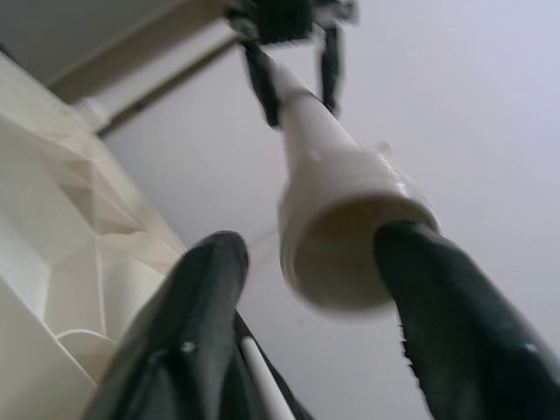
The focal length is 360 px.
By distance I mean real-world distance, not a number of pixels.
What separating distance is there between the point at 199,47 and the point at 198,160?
0.863 ft

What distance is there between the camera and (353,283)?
0.11m

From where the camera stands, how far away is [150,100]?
807 millimetres

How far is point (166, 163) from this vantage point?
80.4cm

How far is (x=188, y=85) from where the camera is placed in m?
0.81

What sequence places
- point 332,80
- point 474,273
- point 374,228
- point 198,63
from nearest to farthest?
point 474,273
point 374,228
point 332,80
point 198,63

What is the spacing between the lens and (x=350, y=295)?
10.9 centimetres

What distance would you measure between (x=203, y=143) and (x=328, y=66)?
0.60 m

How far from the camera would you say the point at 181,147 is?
2.647ft

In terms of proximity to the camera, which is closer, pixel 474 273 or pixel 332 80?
pixel 474 273

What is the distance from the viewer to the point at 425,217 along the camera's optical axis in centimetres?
9.8

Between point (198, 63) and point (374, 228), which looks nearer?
point (374, 228)

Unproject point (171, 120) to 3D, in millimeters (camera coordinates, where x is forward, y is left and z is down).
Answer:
(808, 249, -193)

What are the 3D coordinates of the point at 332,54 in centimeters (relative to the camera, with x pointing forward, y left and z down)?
(24.1, -3.5, -10.2)

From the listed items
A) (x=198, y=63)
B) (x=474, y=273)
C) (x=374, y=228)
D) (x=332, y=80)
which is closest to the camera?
(x=474, y=273)

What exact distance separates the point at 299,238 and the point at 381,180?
0.094ft

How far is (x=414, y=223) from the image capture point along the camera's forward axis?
9.3cm

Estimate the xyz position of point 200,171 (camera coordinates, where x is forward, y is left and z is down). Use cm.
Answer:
(80.4, 18.1, -7.5)

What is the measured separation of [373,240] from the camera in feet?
0.33

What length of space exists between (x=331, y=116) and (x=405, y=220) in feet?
0.30
